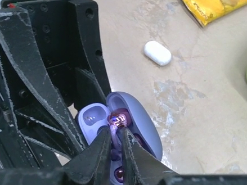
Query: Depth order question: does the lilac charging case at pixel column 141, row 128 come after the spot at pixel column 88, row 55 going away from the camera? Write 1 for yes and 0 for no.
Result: 0
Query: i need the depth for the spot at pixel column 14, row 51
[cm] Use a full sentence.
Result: The spot at pixel column 14, row 51 has a depth from the camera of 13.7 cm.
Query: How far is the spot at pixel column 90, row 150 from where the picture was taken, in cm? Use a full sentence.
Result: Looking through the camera, the spot at pixel column 90, row 150 is about 10.1 cm away.
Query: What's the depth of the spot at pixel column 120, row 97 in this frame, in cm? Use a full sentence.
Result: In this image, the depth of the spot at pixel column 120, row 97 is roughly 15.1 cm.
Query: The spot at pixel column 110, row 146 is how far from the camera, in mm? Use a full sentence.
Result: From the lens, the spot at pixel column 110, row 146 is about 133 mm away.
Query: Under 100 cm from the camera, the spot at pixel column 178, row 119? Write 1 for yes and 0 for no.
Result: 1
